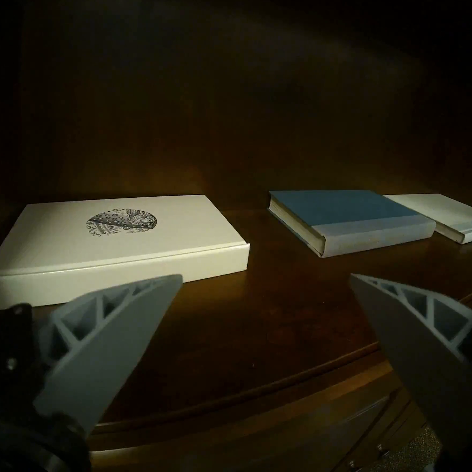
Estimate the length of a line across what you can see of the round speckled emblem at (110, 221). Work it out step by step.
Real span ≈ 7.3 cm
Edge pixels: (86, 224), (155, 217)
Span in pixels = √((155 − 86)² + (224 − 217)²) = 69 px
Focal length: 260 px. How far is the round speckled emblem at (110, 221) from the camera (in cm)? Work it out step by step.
Depth = focal length × real span / span in pixels = 260 × 7.3 / 69 = 27.5 cm
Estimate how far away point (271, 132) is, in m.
0.40
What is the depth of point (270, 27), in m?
0.34
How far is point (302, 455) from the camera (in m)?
0.21
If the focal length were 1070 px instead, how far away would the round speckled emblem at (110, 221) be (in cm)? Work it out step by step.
Depth = focal length × real span / span in pixels = 1070 × 7.3 / 69 = 113.2 cm
